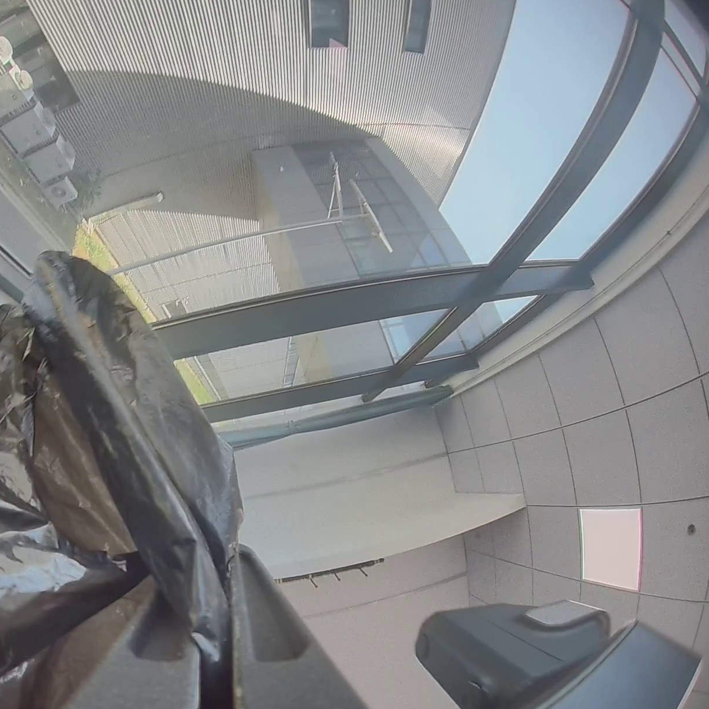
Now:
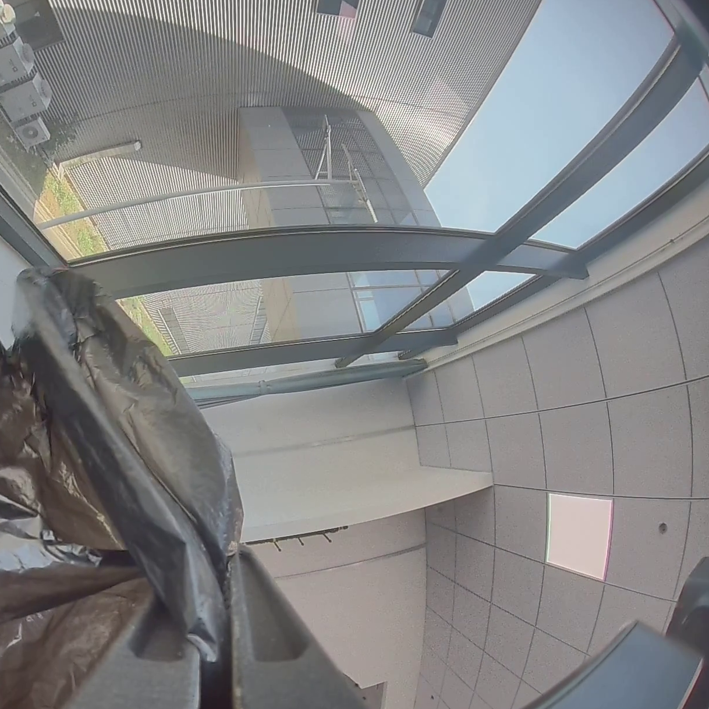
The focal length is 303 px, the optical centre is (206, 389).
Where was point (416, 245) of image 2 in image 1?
[410, 291]
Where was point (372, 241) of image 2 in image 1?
[367, 295]
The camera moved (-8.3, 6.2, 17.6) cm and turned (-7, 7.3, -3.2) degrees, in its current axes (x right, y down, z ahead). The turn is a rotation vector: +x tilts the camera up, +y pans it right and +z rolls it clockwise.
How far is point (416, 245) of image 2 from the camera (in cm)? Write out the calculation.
Match in image 1: (410, 291)
Lens distortion: too large to triangulate
Estimated depth ~ 99.6 cm
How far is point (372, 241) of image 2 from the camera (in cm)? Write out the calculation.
Match in image 1: (367, 295)
Lens distortion: too large to triangulate
Estimated depth ~ 99.2 cm
